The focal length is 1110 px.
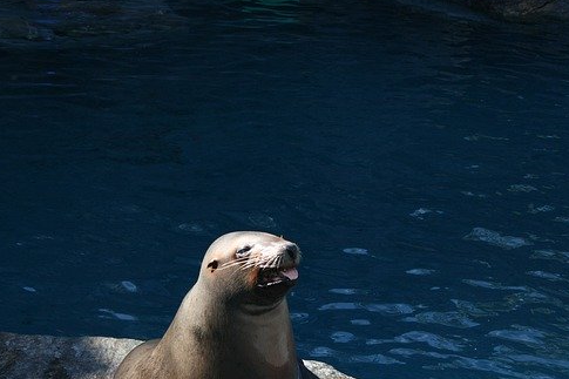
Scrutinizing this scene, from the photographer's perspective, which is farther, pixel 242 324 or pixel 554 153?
pixel 554 153

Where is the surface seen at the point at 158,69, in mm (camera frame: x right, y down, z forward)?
(-1097, -1046, 9653)

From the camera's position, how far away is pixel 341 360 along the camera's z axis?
17.5 ft

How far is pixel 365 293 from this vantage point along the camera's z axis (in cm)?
595

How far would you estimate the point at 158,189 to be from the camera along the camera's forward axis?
707 cm

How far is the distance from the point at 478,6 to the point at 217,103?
199 inches

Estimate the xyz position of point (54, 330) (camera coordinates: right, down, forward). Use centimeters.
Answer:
(-113, 69, 543)

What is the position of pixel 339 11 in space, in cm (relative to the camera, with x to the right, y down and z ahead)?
(62, -201, 1249)

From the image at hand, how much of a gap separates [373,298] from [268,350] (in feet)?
7.91

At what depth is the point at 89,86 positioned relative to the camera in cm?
906

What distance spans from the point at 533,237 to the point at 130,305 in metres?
2.55

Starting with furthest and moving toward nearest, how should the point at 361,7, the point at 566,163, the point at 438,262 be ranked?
the point at 361,7 → the point at 566,163 → the point at 438,262

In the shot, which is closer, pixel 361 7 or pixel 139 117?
pixel 139 117

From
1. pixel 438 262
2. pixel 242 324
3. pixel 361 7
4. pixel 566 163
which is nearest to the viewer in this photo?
pixel 242 324

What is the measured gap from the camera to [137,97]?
8.88 meters

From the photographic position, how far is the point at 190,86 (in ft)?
30.6

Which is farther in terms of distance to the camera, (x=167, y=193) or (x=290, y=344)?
(x=167, y=193)

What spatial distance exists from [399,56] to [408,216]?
4009 mm

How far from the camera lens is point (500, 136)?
28.1 feet

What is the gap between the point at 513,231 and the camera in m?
6.82

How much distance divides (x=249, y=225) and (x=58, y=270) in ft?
4.12

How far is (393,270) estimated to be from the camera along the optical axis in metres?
6.22

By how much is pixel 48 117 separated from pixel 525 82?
173 inches
